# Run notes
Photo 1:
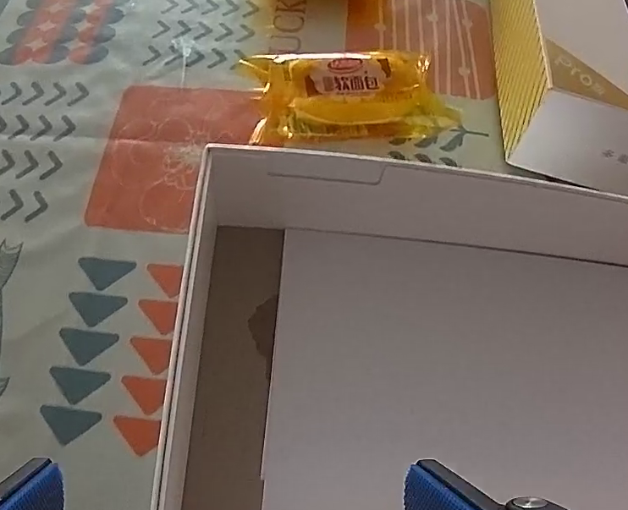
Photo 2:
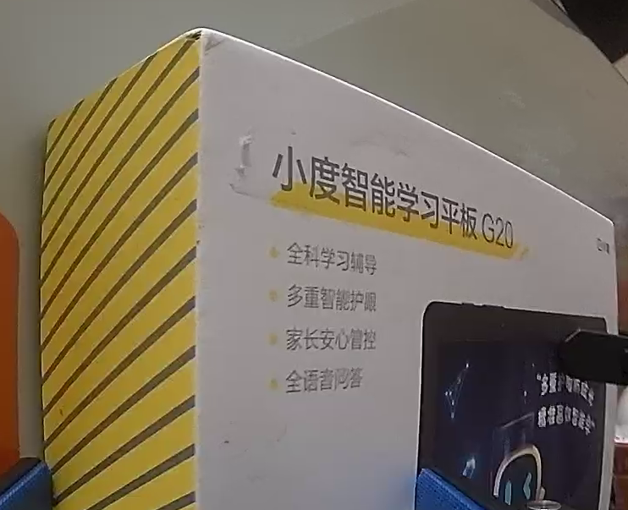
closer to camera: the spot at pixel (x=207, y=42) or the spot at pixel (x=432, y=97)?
spot at pixel (x=207, y=42)
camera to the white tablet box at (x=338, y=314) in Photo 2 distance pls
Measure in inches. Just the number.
4.6
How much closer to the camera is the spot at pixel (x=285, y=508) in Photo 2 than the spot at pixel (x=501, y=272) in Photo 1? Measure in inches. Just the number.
8.2
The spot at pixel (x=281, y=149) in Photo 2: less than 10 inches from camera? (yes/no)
yes
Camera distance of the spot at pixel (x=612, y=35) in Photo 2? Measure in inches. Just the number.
24.3
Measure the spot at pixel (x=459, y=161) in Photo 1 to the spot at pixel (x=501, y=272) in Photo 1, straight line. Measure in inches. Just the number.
3.0
